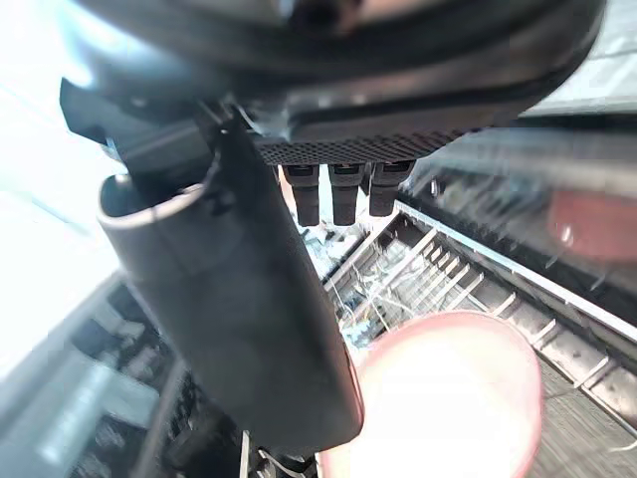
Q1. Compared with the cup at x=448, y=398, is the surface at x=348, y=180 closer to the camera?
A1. yes

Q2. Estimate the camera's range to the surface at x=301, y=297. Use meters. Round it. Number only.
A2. 0.06

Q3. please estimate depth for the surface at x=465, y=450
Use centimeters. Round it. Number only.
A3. 24

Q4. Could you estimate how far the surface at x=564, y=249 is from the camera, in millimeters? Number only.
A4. 233

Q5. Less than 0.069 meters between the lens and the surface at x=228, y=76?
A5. yes

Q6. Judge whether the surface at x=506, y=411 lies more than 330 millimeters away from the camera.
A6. no

